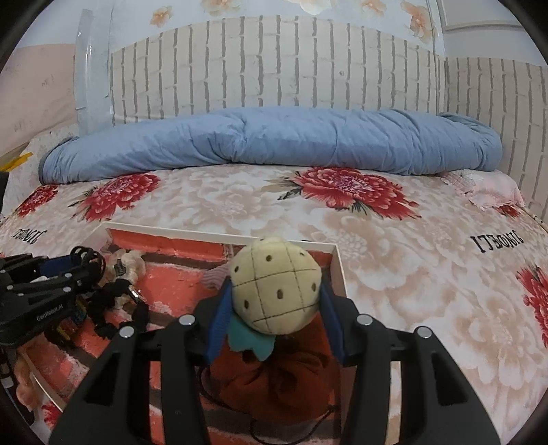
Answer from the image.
What's the distance between pixel (x=446, y=192) and the yellow plush pineapple charm at (x=276, y=296)? Tell me briefly. About 61.7 cm apart.
Say how much deeper pixel (x=356, y=174) sits than the orange scrunchie at (x=274, y=383). Tell me briefly. by 41.3 cm
Who is nearer to the camera, pixel (x=446, y=192) or the yellow plush pineapple charm at (x=276, y=296)? Tell me briefly. The yellow plush pineapple charm at (x=276, y=296), it seems.
Say the depth of pixel (x=348, y=71). Tell me briefly. About 73.9 cm from the camera.
Is pixel (x=288, y=220) nearer the camera than pixel (x=356, y=126), or is it the reverse? Tell me briefly. Pixel (x=288, y=220).
How much distance separates the camera from pixel (x=353, y=219)? Tell me briefly. 30.0 cm from the camera.
Give me the range from the camera to pixel (x=369, y=102). Tell me briefly. It's 81.5 cm away.
